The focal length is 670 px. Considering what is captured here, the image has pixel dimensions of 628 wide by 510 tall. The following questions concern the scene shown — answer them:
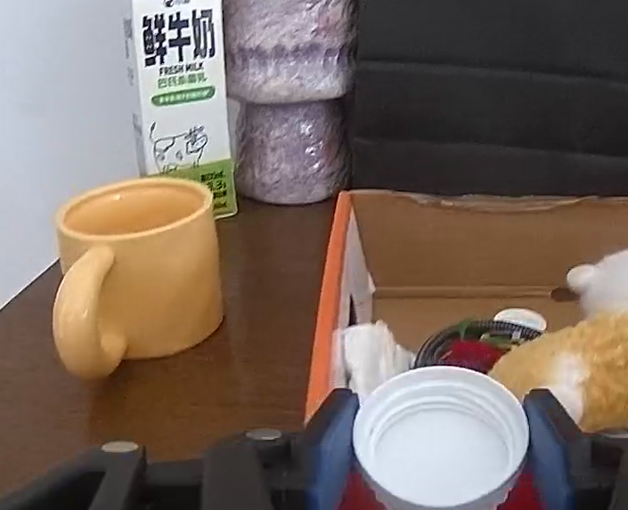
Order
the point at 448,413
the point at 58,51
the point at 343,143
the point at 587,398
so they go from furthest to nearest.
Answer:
the point at 58,51 → the point at 343,143 → the point at 587,398 → the point at 448,413

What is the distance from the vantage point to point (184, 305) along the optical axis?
37.2 centimetres

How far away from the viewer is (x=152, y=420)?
0.33 m

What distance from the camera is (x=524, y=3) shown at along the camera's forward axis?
0.48 meters

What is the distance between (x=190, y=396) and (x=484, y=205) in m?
0.20

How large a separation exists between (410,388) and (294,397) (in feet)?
0.68

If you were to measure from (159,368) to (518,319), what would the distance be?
21.0cm

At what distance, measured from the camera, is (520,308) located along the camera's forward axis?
402 mm

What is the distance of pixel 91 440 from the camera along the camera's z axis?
0.31m

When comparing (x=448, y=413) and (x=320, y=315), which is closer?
(x=448, y=413)

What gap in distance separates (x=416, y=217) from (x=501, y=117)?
0.549ft

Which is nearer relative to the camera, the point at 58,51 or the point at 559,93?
the point at 559,93

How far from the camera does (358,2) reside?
53.5cm

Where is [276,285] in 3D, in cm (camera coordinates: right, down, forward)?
(-2.6, 2.0, 45.4)

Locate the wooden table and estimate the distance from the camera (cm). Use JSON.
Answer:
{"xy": [3, 387], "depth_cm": 35.0}

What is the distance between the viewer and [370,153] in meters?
0.55

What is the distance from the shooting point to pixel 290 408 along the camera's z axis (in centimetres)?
33.0

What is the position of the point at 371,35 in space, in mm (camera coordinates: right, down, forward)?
(43, -178, 518)
